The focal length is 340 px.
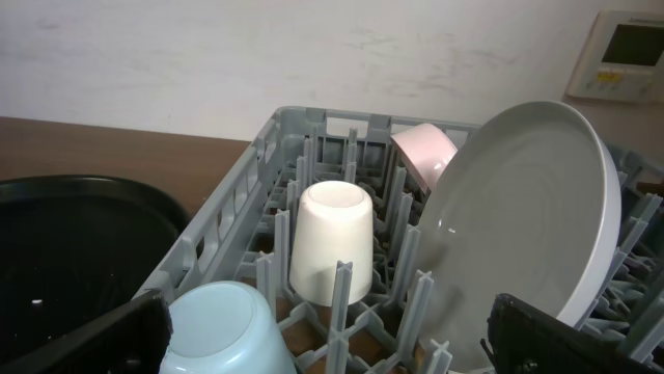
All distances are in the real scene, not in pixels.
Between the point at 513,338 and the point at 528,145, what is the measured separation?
201 millimetres

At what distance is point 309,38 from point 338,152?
0.194 m

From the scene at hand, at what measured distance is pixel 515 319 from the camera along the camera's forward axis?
0.083 m

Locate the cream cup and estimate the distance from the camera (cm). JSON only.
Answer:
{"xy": [331, 244], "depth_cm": 25.7}

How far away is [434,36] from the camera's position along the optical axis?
0.532 metres

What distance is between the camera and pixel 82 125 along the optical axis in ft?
2.131

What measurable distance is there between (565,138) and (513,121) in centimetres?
5.2

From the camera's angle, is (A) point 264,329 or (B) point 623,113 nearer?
(A) point 264,329

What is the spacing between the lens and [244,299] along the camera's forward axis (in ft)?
0.576

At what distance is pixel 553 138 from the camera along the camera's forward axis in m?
0.221

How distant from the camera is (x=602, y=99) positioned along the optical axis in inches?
21.59

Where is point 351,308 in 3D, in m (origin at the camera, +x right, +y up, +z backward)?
(0.019, -0.105, -0.290)

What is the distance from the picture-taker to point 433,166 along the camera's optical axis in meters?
0.356

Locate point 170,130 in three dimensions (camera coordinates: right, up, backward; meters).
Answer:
(-0.305, 0.107, -0.646)

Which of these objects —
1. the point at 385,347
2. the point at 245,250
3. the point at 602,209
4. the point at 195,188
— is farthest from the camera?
the point at 195,188

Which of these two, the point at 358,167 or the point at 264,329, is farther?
the point at 358,167

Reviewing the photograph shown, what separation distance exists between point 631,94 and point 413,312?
22.44 inches

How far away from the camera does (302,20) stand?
53.7 centimetres
